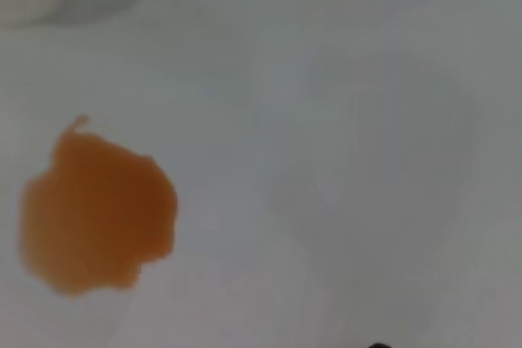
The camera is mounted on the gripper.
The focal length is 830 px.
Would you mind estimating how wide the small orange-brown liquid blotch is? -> That'd be about 0.051 metres.
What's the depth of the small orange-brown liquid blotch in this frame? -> That's 0.287 metres.
